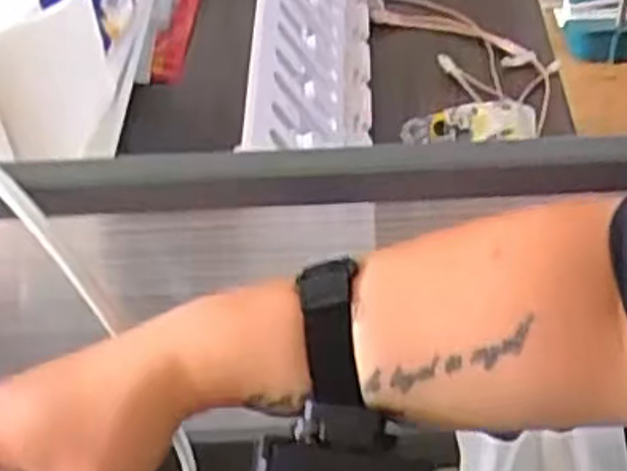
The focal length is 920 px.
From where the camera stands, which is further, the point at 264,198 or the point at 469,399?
the point at 264,198

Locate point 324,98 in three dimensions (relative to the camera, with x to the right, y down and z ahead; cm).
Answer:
(1.1, -13.2, 90.0)

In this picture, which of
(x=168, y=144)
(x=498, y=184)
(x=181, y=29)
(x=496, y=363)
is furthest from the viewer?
(x=181, y=29)

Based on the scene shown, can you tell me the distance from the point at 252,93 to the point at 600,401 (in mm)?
461

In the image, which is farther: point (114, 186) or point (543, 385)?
point (114, 186)

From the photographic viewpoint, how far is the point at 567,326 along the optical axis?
14.08 inches

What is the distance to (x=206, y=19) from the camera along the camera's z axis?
45.94 inches

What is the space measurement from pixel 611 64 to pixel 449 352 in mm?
2264

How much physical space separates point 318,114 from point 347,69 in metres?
0.151

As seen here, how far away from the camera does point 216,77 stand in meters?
1.090

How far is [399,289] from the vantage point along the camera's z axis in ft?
1.239

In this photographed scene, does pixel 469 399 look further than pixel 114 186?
No

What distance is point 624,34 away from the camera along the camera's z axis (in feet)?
7.894

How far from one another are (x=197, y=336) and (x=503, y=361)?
0.128 m

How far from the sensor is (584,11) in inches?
95.19

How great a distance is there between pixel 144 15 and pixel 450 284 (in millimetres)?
433

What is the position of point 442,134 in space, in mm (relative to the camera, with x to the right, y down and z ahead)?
(131, -102, 935)

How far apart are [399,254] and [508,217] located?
0.048 meters

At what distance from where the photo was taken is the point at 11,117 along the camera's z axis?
602 mm

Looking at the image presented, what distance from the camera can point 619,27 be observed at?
2.398m

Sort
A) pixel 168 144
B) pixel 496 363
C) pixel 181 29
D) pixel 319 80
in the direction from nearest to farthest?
pixel 496 363 < pixel 319 80 < pixel 168 144 < pixel 181 29

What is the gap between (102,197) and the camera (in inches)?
16.54

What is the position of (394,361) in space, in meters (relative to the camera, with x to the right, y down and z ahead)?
(0.033, 0.051, 0.372)
